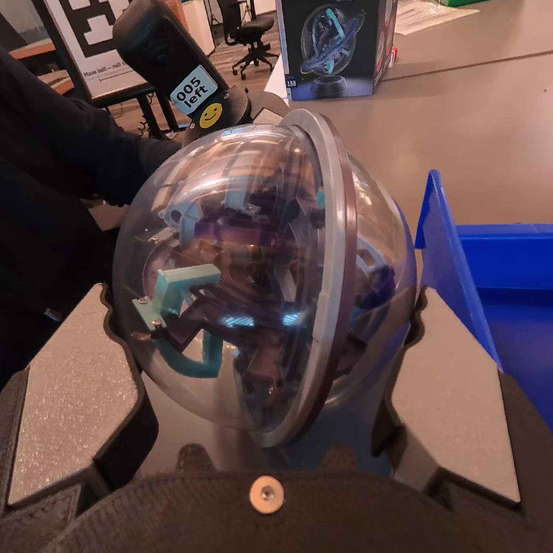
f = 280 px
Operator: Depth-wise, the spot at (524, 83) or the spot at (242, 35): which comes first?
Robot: spot at (524, 83)
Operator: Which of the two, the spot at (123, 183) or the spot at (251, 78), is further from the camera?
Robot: spot at (251, 78)
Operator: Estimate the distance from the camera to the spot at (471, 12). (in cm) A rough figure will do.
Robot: 84
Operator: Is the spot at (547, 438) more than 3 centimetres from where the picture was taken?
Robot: Yes
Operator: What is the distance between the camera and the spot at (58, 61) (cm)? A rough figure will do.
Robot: 182
